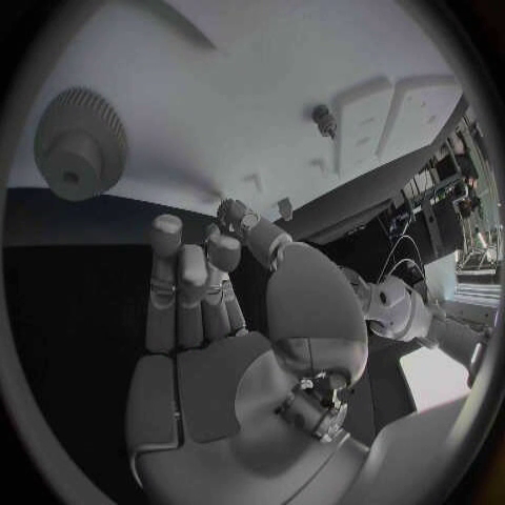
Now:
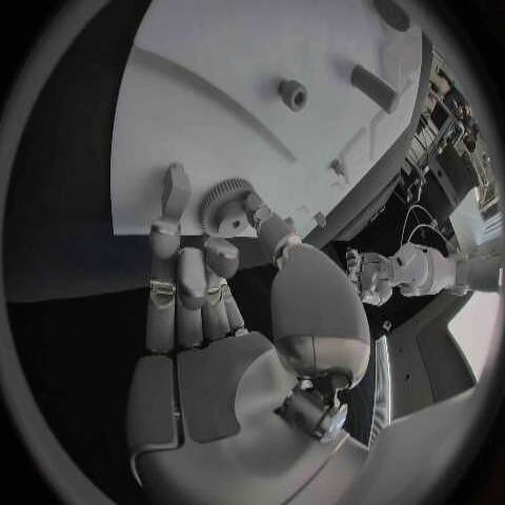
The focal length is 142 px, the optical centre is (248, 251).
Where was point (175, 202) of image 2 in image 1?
moved
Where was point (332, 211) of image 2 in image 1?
[308, 206]
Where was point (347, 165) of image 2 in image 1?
[344, 132]
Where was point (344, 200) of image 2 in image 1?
[327, 197]
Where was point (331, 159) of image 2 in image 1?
[317, 99]
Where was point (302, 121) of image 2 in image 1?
out of view
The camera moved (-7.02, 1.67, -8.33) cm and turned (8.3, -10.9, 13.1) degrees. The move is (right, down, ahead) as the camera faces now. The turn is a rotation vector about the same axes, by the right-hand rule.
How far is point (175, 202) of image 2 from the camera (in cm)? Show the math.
Match in image 1: it moved, so can't triangulate
Estimated depth ~ 7.5 cm
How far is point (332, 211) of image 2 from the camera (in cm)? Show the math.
Match in image 1: (308, 206)
Lens distortion: too large to triangulate
Estimated depth ~ 34.6 cm
